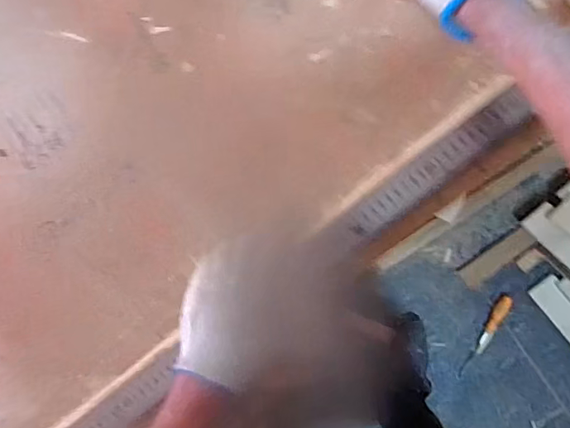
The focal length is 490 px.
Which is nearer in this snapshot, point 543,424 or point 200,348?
point 200,348

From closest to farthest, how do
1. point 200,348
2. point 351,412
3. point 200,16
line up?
point 200,348
point 200,16
point 351,412

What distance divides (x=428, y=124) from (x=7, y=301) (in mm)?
539

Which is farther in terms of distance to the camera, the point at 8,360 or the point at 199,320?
the point at 8,360

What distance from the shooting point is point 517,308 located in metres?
1.289

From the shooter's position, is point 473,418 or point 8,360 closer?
point 8,360

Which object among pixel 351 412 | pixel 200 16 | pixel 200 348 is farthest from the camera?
pixel 351 412

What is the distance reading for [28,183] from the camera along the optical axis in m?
0.573

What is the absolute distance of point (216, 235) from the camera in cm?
56.5

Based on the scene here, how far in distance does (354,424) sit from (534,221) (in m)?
0.687

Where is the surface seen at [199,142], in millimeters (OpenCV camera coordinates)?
(-99, -83, 561)

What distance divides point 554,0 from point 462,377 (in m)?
1.035

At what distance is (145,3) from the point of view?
0.563 m

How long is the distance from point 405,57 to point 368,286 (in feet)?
2.914

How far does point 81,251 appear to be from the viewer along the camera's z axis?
57.0 centimetres

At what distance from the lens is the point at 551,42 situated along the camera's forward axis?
35.5 centimetres

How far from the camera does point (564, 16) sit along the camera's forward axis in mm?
517

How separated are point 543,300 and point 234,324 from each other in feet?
3.554

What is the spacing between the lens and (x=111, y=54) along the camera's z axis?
0.565 meters

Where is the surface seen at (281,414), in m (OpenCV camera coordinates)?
(-0.011, 0.540, 1.322)

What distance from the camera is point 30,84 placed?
573 millimetres

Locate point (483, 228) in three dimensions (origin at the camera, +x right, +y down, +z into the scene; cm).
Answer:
(52.2, 3.9, 130.8)

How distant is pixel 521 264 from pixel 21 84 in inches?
47.62
